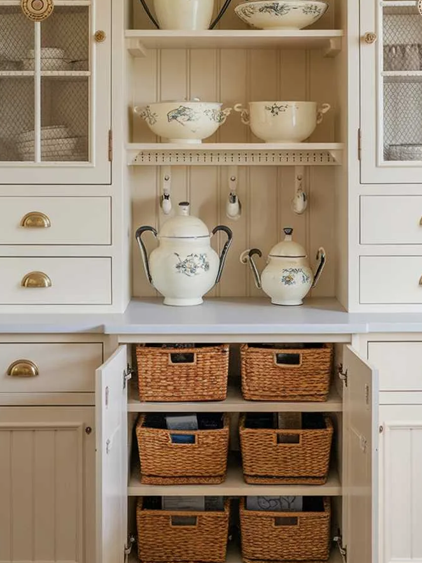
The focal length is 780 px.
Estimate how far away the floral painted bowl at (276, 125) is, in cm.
243.9
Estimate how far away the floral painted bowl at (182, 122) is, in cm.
242.0
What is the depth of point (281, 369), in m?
2.24
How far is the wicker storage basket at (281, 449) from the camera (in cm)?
223.4
